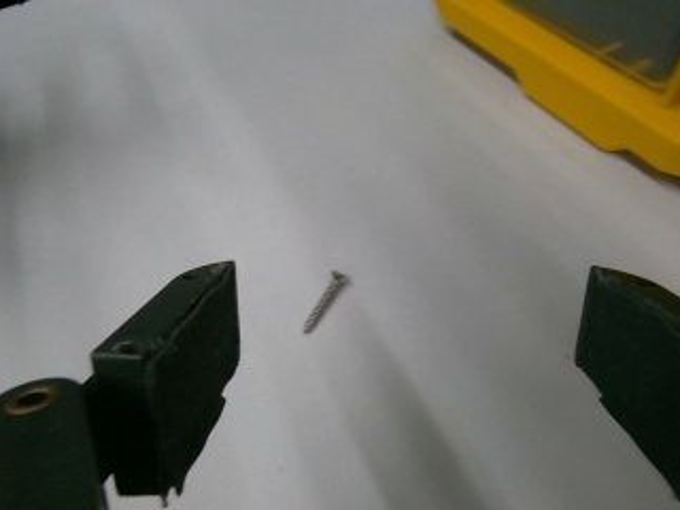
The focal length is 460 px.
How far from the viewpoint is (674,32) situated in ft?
0.485

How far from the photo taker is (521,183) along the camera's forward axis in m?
0.183

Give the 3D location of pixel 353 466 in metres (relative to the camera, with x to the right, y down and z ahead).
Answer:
(0.004, 0.062, 0.136)

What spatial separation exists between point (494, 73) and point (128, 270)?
0.192m

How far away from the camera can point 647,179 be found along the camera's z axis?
172 millimetres

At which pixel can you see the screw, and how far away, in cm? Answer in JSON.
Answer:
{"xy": [326, 298], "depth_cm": 16.9}

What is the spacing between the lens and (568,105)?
0.621 ft

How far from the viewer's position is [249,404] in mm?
153

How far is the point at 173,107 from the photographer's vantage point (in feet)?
0.836

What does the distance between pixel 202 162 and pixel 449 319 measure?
5.55 inches

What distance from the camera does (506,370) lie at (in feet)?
0.468

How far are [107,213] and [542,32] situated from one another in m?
0.211

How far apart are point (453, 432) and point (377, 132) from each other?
0.137 metres

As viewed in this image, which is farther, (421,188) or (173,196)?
(173,196)

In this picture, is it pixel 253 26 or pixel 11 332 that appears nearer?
pixel 11 332

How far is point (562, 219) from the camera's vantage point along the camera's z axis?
0.170 m

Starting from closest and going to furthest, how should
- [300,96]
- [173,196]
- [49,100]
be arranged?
[173,196]
[300,96]
[49,100]

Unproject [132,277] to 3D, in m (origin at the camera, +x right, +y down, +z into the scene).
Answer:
(-0.084, 0.009, 0.193)
